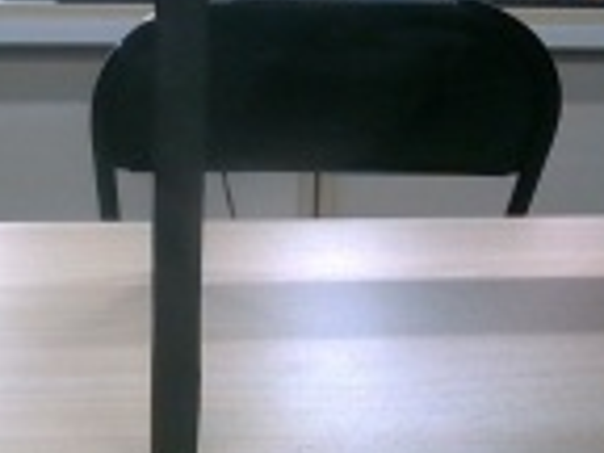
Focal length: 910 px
Query: depth of point 6,404
Roughly is fine. Use a full sentence.
Result: The estimated depth of point 6,404 from the camera is 29 centimeters.
Query: Say whether point 455,438 sits closer to the lens than point 434,44 does. Write 1 for yes and 0 for no.
Result: 1
Query: What depth would a depth sensor at the camera report for point 455,94? Roughly is fine. Tell me briefly.
Result: Judging by eye, point 455,94 is 82 centimeters from the camera.
Query: Point 211,358 vs point 463,6: is the first one nearer the camera? Write 1 for yes and 0 for no.
Result: 1
